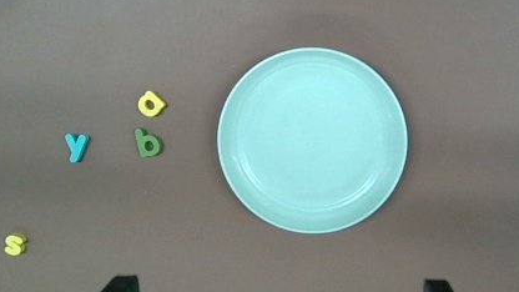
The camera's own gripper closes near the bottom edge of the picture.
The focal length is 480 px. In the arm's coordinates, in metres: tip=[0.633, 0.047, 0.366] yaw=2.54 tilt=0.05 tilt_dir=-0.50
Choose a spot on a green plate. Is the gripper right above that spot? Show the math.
Green plate: pixel (312, 140)
Where the gripper would land: (321, 129)
Error right in the picture ≈ -0.010 m
Error up in the picture ≈ -0.012 m
Picture right, in the arm's axes = (cos(yaw), sin(yaw)) = (cos(2.54), sin(2.54)) = (-0.824, 0.566)
Picture up, in the arm's axes = (-sin(yaw), cos(yaw)) = (-0.566, -0.824)
Move = error right * picture right + error up * picture up = -0.010 * (-0.824, 0.566) + (-0.012) * (-0.566, -0.824) = (0.015, 0.004) m
Goal = tip + move = (0.633, 0.047) + (0.015, 0.004) = (0.648, 0.051) m
Length of the move = sqrt(0.015^2 + 0.004^2) = 0.016 m
Lined up (within 0.02 m)? 0.016 < 0.02, so yes
